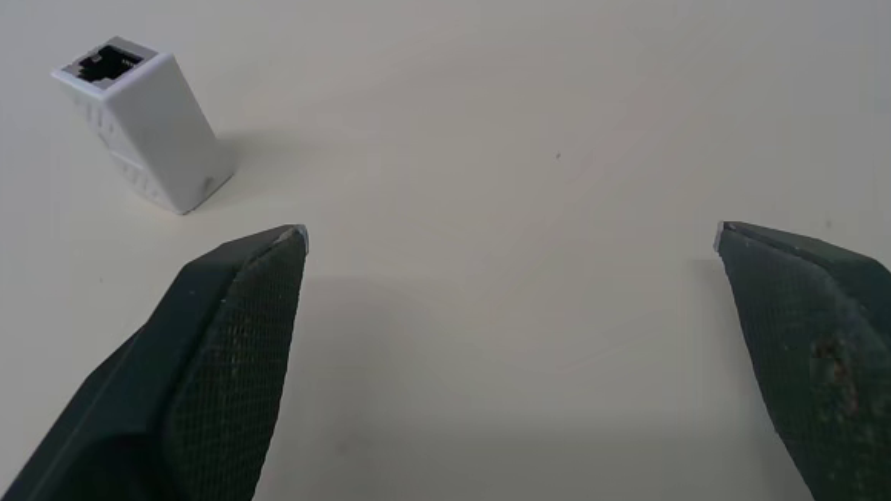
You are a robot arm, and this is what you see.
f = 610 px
Can I get the width of the white coupler, in millimeters?
Answer: I'd estimate 22 mm.
The white coupler — how long is it, in millimeters?
Answer: Estimated 39 mm.
Give me the depth of the white coupler. Measure in millimeters.
Answer: 124 mm from the camera.
